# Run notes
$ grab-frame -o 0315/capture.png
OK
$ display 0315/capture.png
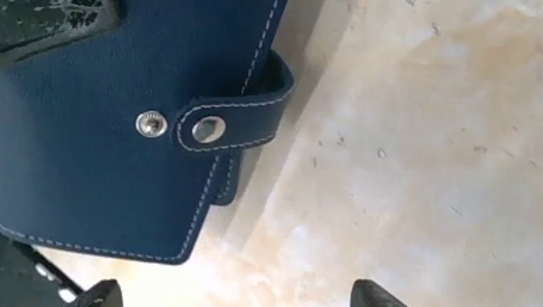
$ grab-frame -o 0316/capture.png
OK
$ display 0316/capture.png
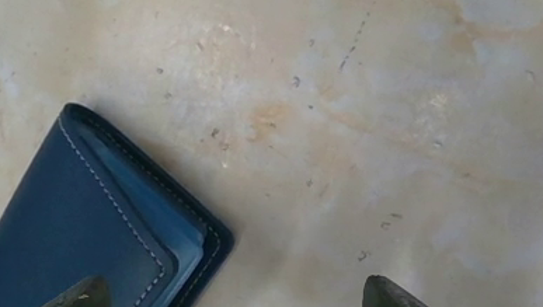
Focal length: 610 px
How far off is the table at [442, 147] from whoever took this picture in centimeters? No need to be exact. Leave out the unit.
17
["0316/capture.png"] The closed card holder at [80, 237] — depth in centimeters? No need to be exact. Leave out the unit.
19
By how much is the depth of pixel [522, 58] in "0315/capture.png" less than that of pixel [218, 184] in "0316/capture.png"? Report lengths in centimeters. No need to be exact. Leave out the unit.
3
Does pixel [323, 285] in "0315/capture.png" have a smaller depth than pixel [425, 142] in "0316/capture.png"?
no
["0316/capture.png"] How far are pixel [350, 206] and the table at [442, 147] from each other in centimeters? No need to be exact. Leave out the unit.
3
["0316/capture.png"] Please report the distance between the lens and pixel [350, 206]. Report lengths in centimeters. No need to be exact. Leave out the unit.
18
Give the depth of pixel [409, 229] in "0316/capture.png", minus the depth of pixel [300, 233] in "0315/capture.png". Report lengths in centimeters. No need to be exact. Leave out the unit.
-3
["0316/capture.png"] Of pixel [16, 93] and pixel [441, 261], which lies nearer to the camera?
pixel [441, 261]
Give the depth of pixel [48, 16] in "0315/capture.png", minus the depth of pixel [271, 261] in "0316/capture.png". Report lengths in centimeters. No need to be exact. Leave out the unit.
-4
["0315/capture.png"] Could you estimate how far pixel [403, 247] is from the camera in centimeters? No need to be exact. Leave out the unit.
19
